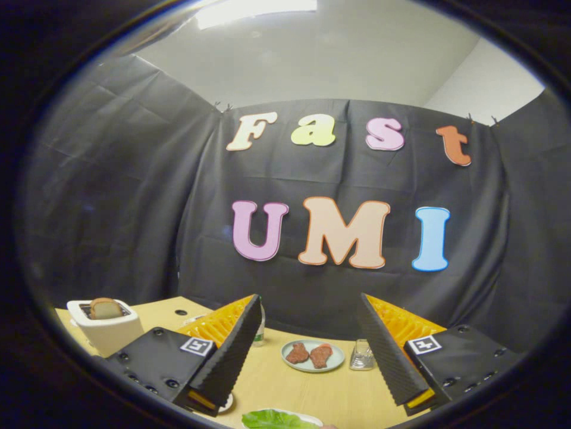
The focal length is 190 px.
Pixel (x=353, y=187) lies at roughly 30.2 inches from the camera.
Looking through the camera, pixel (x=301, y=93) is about 66.8 inches away.
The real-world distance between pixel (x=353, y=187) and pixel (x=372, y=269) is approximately 15.4 inches.
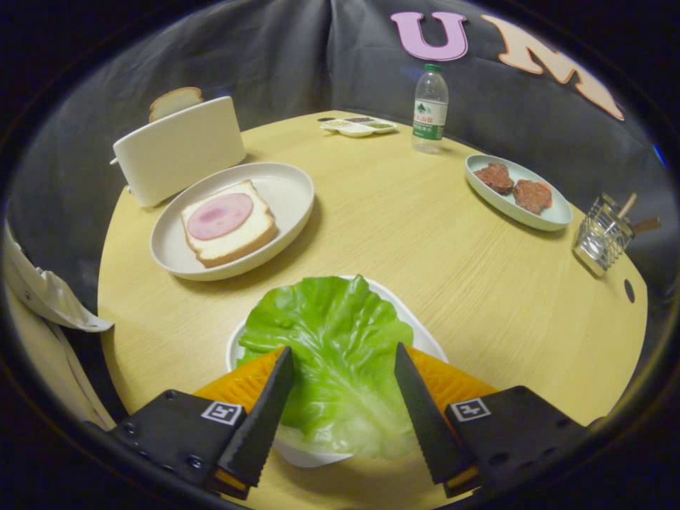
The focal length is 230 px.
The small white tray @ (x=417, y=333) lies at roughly 6.2 inches from the camera.
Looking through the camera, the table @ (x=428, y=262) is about 8.4 inches away.
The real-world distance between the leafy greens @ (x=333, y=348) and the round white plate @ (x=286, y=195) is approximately 8.6 inches.
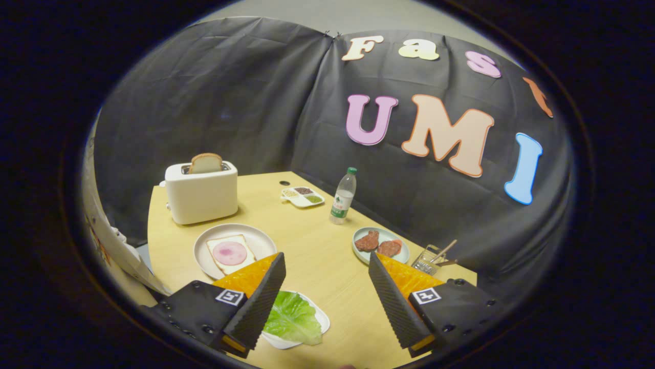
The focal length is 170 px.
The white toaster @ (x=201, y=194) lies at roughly 13.6 inches from the camera.
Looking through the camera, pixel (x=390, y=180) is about 27.9 inches away.
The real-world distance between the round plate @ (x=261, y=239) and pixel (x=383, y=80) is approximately 35.5 inches.
